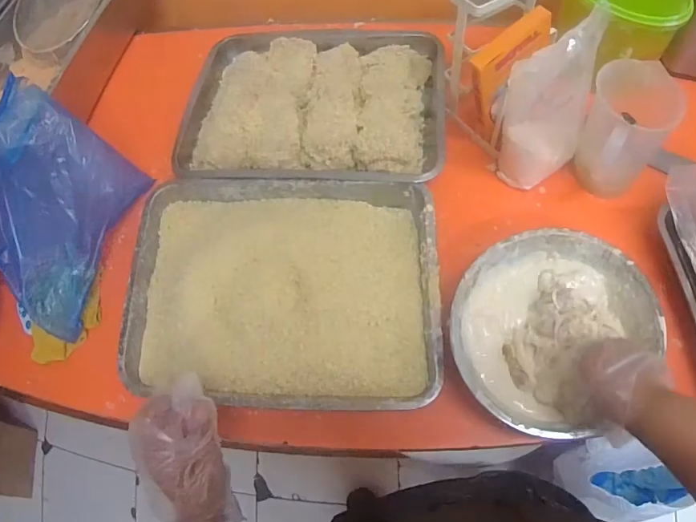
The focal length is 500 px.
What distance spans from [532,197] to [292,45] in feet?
1.454

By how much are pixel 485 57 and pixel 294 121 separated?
0.288m

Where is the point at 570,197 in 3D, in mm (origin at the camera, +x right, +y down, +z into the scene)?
(300, -83, 618)

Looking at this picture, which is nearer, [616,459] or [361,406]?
[361,406]

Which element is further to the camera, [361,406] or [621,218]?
[621,218]

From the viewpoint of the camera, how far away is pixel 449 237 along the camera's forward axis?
616mm

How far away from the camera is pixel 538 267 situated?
0.562m

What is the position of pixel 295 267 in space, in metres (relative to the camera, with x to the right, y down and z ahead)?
(-0.061, 0.009, 0.571)

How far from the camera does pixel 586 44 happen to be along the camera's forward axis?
1.490 ft

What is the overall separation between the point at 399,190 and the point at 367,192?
0.137 ft

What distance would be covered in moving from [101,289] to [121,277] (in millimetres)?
35

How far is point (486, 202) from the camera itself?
0.632 metres

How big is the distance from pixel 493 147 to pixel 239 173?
1.148 ft

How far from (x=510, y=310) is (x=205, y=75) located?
57.3 centimetres

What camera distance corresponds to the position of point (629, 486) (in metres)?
0.883

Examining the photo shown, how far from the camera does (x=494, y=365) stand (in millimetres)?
498

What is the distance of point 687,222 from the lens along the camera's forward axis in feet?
1.502

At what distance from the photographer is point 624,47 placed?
57.1 centimetres

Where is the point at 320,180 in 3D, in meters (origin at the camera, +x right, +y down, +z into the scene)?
(-0.036, -0.099, 0.616)

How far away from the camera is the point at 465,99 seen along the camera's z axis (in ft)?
2.086
